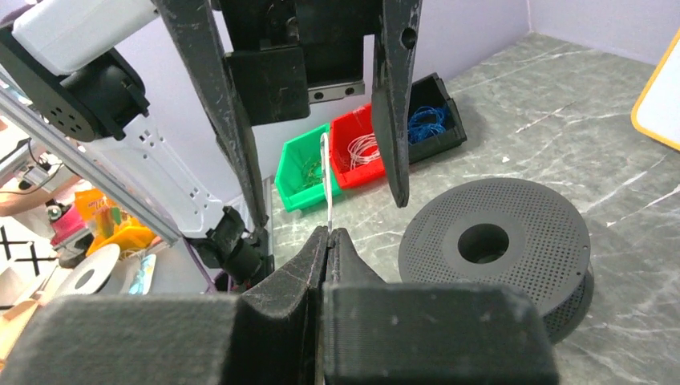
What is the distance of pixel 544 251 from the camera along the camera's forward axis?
345 mm

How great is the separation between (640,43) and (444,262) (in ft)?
1.67

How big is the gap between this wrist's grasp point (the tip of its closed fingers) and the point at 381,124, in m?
0.07

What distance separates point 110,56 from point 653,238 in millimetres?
631

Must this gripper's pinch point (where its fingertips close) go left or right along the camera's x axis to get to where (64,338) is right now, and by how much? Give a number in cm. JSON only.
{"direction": "left", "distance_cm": 1.9}

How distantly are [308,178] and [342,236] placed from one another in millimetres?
657

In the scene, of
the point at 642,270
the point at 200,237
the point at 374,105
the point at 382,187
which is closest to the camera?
the point at 374,105

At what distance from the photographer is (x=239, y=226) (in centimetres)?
58.9

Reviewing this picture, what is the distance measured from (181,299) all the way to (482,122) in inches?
26.72

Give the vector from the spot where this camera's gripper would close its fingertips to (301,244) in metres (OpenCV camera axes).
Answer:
(-0.078, 0.080, 0.496)

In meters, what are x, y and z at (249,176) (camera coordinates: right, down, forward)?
(-0.045, -0.007, 0.163)

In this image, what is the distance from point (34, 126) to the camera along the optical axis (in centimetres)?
63.8

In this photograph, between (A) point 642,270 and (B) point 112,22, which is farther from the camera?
(A) point 642,270

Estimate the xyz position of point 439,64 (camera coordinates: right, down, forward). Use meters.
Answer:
(0.215, -0.293, 0.805)

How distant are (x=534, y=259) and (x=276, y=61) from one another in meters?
0.31

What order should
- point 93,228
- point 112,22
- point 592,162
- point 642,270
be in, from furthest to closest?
1. point 93,228
2. point 592,162
3. point 642,270
4. point 112,22

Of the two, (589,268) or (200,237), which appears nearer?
(589,268)

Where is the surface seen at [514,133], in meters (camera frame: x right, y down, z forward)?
(0.282, -0.096, 0.581)

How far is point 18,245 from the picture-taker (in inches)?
98.94

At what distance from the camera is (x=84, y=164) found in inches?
28.54

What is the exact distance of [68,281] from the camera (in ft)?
2.79

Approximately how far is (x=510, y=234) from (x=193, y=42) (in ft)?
1.16

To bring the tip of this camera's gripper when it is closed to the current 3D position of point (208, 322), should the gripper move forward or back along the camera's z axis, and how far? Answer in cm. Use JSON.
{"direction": "back", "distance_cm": 11.8}

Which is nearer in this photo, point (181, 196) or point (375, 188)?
point (181, 196)

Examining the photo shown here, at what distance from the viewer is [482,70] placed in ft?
2.52

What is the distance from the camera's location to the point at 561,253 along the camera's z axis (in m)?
0.34

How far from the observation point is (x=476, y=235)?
0.41m
